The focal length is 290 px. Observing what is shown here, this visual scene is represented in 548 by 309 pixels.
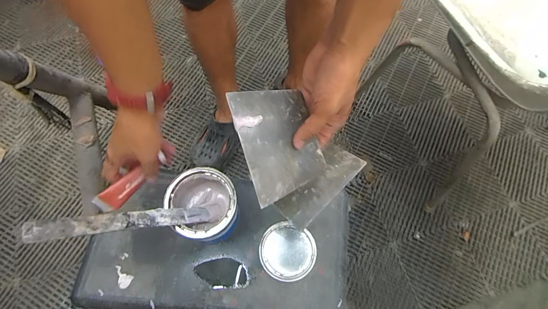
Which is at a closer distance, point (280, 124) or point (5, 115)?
point (280, 124)

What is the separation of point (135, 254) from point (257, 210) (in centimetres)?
22.4

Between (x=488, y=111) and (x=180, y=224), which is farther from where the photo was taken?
(x=488, y=111)

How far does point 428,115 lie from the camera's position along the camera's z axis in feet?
3.332

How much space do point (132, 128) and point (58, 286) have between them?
653 millimetres

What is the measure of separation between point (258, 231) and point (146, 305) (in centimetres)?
21.7

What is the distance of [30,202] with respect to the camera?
833mm

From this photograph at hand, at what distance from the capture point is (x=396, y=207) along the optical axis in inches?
34.63

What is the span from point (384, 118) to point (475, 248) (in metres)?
0.465

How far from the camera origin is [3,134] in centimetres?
90.7

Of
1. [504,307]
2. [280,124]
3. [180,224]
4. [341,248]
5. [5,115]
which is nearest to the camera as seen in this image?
[280,124]

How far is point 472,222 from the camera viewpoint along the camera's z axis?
0.856 meters

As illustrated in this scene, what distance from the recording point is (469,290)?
774 millimetres

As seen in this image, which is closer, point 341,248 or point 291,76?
point 341,248

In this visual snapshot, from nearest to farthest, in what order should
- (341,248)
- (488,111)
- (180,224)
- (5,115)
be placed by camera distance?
1. (180,224)
2. (341,248)
3. (488,111)
4. (5,115)

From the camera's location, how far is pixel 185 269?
50.3 centimetres

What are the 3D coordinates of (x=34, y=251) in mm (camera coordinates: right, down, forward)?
(-648, 261, 788)

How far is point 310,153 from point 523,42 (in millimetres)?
616

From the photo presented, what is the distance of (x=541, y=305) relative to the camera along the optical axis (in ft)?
2.496

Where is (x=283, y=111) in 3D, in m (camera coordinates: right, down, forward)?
(0.012, -0.056, 0.378)

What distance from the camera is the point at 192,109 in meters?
0.970

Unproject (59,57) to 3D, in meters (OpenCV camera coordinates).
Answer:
(-0.750, -0.338, 1.019)

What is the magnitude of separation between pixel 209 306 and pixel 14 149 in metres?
0.846
